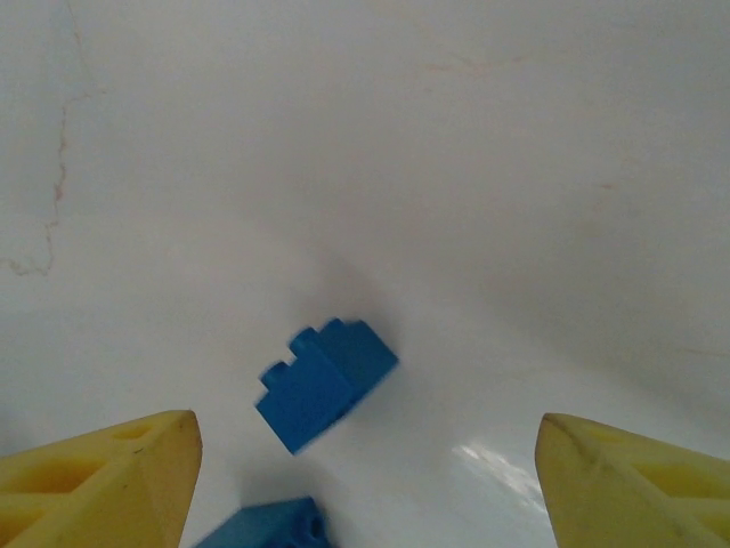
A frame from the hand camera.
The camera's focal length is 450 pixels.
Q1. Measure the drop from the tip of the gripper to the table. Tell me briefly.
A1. The drop is 5.2 centimetres.

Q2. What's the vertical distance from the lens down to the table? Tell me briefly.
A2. The camera is at 13.4 centimetres.

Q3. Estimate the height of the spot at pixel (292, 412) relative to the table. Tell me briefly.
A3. It's 3.1 centimetres up.

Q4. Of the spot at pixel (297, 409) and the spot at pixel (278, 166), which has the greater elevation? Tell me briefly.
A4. The spot at pixel (297, 409) is higher.

